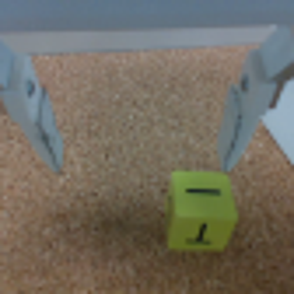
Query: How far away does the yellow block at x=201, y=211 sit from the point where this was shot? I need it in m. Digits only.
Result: 0.202
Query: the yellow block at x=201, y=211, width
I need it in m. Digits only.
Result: 0.037
